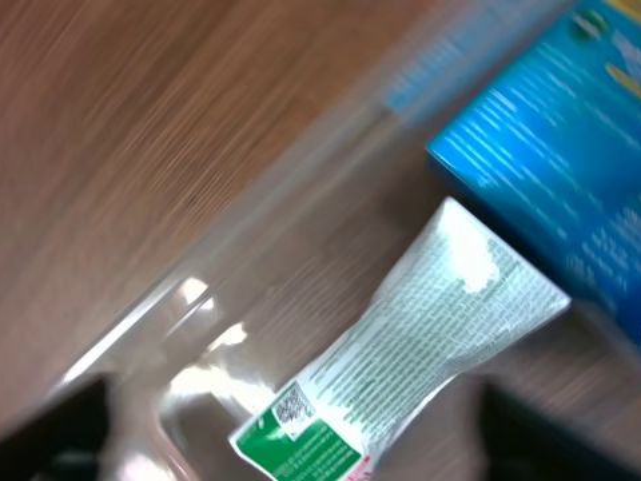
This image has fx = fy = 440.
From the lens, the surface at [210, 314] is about 8 inches away.
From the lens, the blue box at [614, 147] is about 5 inches away.
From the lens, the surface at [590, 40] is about 5 inches away.
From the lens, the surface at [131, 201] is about 8 inches away.
